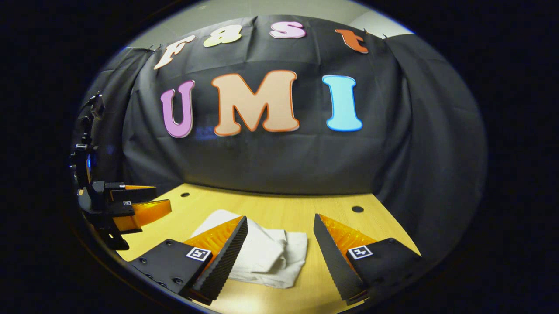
Find the real distance, not the image one, between the surface at (218, 169) and the surface at (279, 164). Reply in plain English.
That's roughly 308 mm.
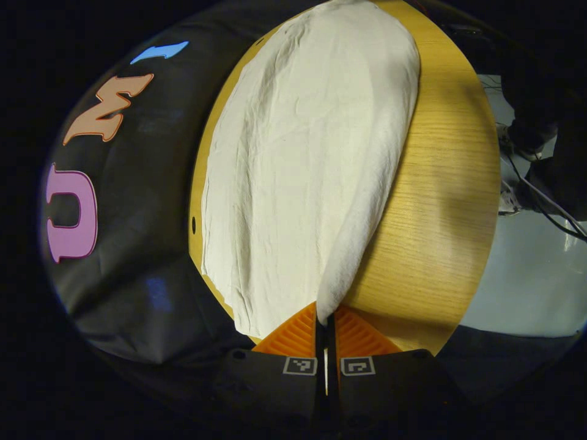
Find the real distance, not the image one, between the surface at (351, 189) and the surface at (405, 182). Reply in plain English.
That's roughly 34 mm.
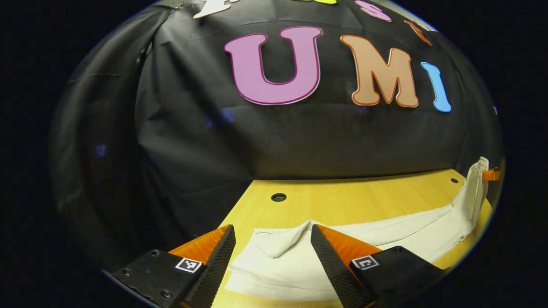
Find the real distance, not the image one, between the surface at (283, 253) and the surface at (193, 89). Reply in plain English.
That's roughly 600 mm.
